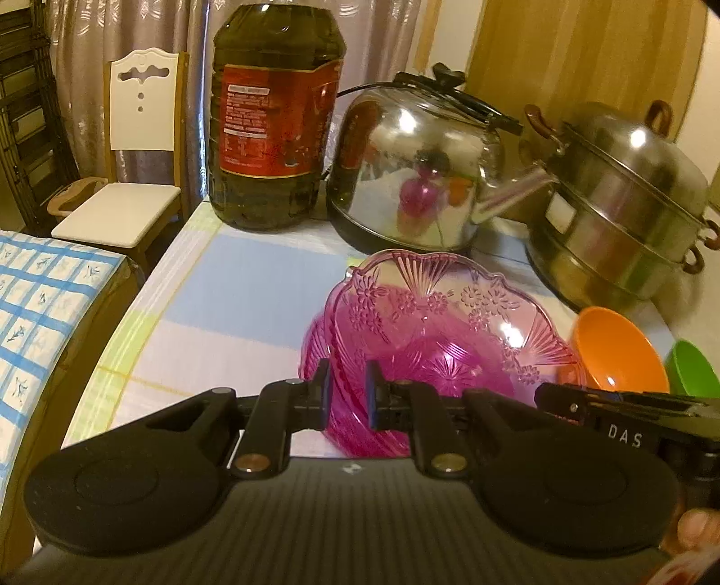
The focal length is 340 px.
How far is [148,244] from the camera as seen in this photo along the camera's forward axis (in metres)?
0.944

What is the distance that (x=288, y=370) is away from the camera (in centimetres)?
28.3

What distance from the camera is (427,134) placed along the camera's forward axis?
0.345 metres

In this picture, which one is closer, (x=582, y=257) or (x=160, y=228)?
(x=582, y=257)

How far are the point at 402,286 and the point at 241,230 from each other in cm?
26.9

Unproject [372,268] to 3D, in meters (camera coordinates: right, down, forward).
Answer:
(0.014, -0.010, 0.218)

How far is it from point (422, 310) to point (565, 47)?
516 mm

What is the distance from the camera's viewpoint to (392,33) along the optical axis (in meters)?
1.019

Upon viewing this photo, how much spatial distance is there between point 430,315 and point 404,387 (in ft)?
0.451

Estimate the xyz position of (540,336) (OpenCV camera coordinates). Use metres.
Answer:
(0.135, 0.038, 0.209)

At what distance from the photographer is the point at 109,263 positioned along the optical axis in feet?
2.258

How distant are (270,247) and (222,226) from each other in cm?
8.0

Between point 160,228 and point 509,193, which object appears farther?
point 160,228

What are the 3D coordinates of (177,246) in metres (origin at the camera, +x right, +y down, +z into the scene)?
(-0.212, -0.046, 0.373)

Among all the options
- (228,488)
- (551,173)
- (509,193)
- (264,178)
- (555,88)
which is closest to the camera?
(228,488)

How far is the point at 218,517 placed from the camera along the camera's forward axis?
0.140 feet

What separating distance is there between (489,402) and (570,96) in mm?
584

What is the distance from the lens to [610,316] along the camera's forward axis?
301mm

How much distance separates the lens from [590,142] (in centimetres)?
31.5

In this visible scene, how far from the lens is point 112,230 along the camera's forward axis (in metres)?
0.866

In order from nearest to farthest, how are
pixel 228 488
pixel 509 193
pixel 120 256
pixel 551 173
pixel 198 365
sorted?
pixel 228 488, pixel 198 365, pixel 551 173, pixel 509 193, pixel 120 256

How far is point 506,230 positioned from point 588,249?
0.195 metres

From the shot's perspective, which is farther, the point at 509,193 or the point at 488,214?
the point at 488,214
